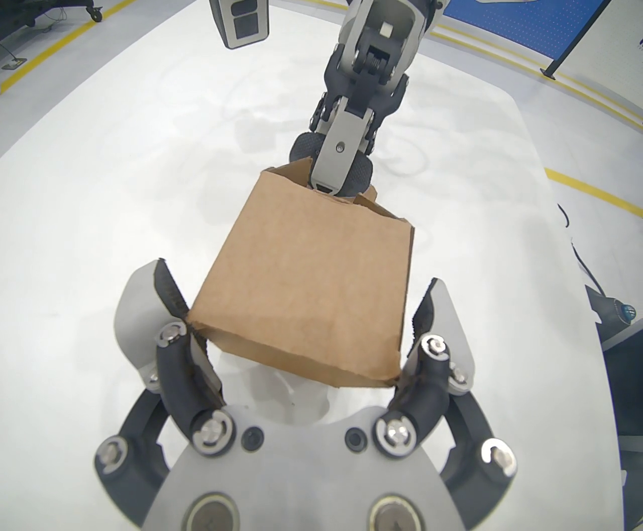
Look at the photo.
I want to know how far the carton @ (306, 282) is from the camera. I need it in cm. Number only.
9.6
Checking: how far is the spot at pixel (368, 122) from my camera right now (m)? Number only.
0.138
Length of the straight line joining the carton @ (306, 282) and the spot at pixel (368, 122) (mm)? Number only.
106
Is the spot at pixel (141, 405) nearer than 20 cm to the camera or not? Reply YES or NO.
YES
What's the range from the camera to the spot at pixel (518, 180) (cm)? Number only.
30.0
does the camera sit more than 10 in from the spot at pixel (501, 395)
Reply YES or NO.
NO
